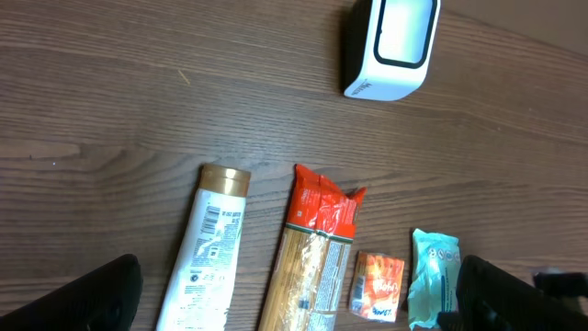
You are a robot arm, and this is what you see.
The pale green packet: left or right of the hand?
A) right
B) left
A
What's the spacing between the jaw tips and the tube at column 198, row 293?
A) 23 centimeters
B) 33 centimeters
A
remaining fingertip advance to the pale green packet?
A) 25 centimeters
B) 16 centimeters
A
